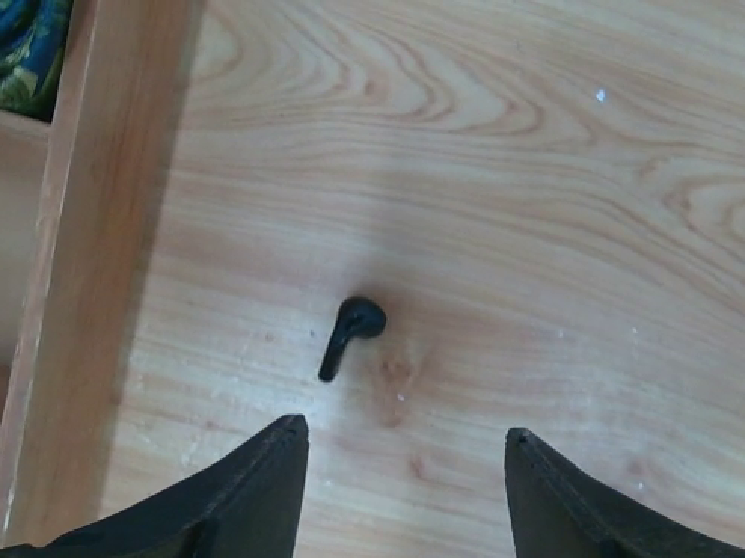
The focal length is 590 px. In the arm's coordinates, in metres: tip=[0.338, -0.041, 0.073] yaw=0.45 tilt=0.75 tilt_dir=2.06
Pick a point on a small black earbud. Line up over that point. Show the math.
Small black earbud: at (362, 318)
Going straight down, the gripper lands at: (409, 392)
Offset right in the image: about -0.016 m
Offset up in the image: about 0.026 m
Image right, in the arm's axes = (cos(yaw), sin(yaw)) = (cos(0.45), sin(0.45)) = (0.900, 0.435)
Image up, in the arm's axes = (-sin(yaw), cos(yaw)) = (-0.435, 0.900)
Move = offset right * image right + offset up * image up = -0.016 * (0.900, 0.435) + 0.026 * (-0.435, 0.900) = (-0.026, 0.016) m
Goal = tip + move = (0.338, -0.041) + (-0.026, 0.016) = (0.312, -0.025) m
Length of the move = sqrt((-0.026)^2 + 0.016^2) = 0.031 m
Lined up already (within 0.02 m)? 0.031 >= 0.02, so no
